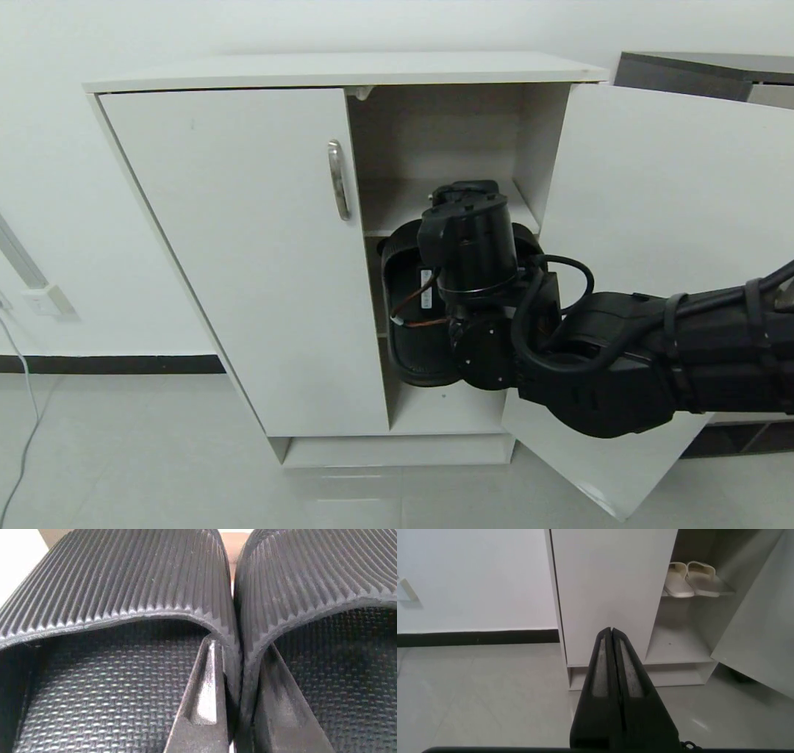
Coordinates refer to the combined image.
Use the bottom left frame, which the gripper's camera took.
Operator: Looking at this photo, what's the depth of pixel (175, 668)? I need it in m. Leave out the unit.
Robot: 0.145
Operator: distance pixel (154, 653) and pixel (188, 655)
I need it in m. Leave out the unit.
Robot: 0.018
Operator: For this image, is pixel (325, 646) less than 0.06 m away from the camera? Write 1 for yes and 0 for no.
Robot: 0
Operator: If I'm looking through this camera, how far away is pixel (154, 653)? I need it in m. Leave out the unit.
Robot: 0.150
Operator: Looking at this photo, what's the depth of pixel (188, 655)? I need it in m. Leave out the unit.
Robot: 0.150
